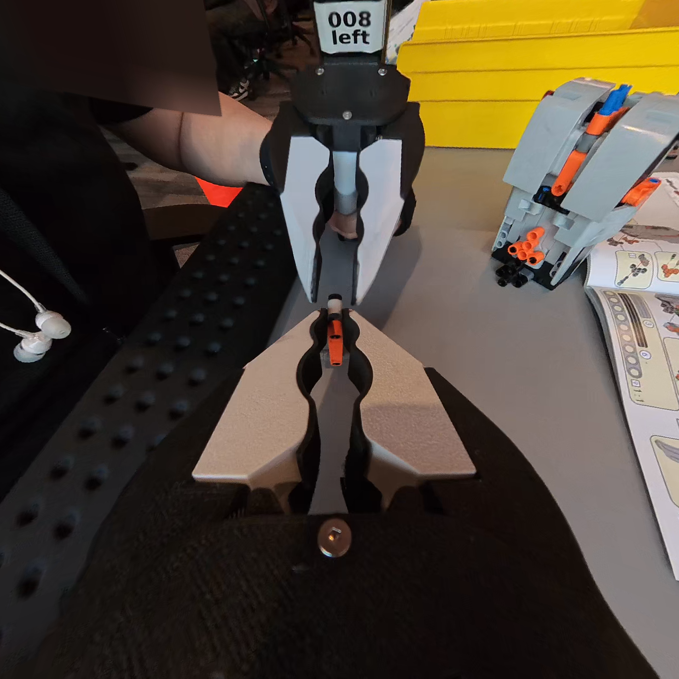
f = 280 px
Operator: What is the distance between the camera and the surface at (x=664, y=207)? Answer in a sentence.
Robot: It's roughly 266mm from the lens.
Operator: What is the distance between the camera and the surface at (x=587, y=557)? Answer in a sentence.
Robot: It's roughly 135mm from the lens.
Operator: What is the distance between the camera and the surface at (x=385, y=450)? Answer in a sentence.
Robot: It's roughly 69mm from the lens.
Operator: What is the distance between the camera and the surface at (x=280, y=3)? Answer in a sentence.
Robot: It's roughly 2296mm from the lens.
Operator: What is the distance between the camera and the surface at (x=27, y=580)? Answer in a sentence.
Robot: It's roughly 128mm from the lens.
